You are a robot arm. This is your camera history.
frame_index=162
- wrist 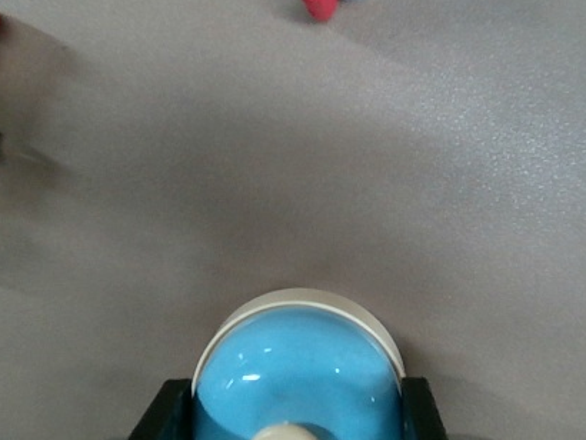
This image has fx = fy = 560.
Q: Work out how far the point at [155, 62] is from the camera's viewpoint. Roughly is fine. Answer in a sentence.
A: The point at [155, 62] is at a depth of 16 cm.
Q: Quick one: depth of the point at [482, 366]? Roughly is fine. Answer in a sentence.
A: From where the picture was taken, the point at [482, 366] is about 16 cm away.
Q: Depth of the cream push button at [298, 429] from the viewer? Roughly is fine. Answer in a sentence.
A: By my estimate, the cream push button at [298, 429] is 13 cm from the camera.
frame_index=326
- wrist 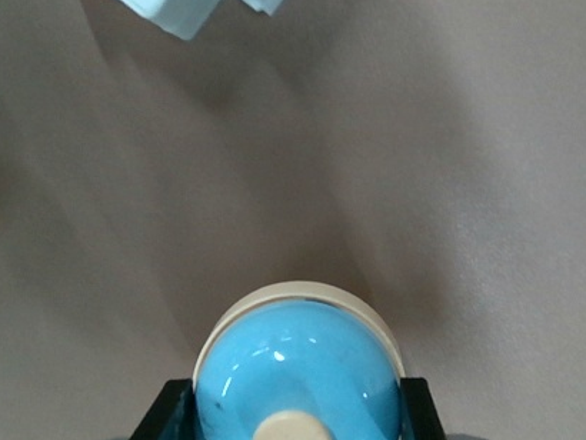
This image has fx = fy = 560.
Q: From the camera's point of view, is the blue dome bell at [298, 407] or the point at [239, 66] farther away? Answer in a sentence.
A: Measured from the camera, the farther of the point at [239, 66] and the blue dome bell at [298, 407] is the point at [239, 66].
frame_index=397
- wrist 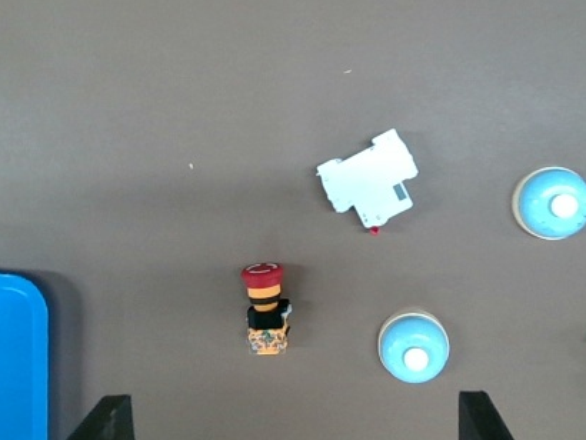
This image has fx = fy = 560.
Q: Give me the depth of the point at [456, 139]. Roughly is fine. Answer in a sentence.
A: The point at [456, 139] has a depth from the camera of 48 cm.
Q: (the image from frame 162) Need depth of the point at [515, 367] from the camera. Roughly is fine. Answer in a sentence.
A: The range from the camera to the point at [515, 367] is 16 cm.
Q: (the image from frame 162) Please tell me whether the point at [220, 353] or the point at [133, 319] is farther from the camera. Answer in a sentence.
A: Of the point at [220, 353] and the point at [133, 319], the camera is farther from the point at [133, 319].
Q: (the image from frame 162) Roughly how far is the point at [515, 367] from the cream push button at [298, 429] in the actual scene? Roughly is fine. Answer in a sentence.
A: The actual distance between the point at [515, 367] and the cream push button at [298, 429] is close to 7 cm.
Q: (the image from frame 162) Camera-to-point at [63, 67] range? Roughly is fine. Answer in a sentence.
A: The point at [63, 67] appears at a camera distance of 17 cm.
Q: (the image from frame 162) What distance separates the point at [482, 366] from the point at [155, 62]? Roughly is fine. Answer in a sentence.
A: The straight-line distance between the point at [482, 366] and the point at [155, 62] is 13 cm.
